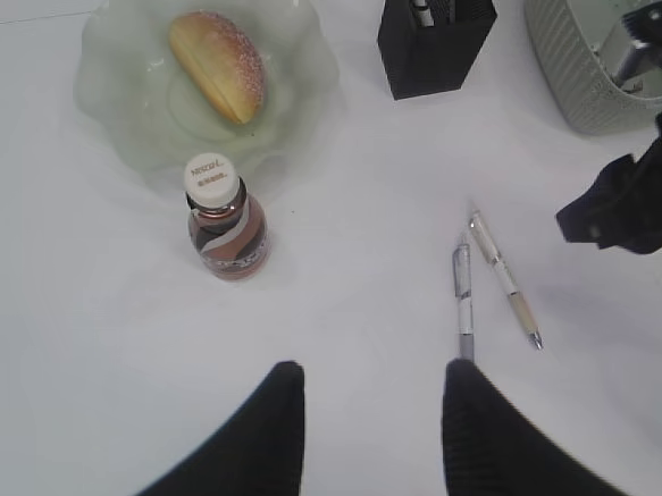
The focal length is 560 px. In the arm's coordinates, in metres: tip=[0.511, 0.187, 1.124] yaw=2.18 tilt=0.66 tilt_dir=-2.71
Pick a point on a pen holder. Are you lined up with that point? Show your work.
Pen holder: at (437, 52)
Where the gripper would land if it went straight down: (307, 409)
Offset right in the picture ≈ 0.100 m
Offset up in the picture ≈ 0.302 m
Picture right, in the arm's axes = (cos(yaw), sin(yaw)) = (cos(2.18), sin(2.18)) = (-0.572, 0.820)
Picture up, in the arm's axes = (-sin(yaw), cos(yaw)) = (-0.820, -0.572)
Move = offset right · picture right + offset up · picture up = 0.100 · (-0.572, 0.820) + 0.302 · (-0.820, -0.572) = (-0.305, -0.091) m
New position = tip + move = (0.511, 0.187) + (-0.305, -0.091) = (0.206, 0.096) m
Length of the move = √((-0.305)² + (-0.091)²) = 0.318 m
Lined up (within 0.02 m)? 0.318 ≥ 0.02, so no
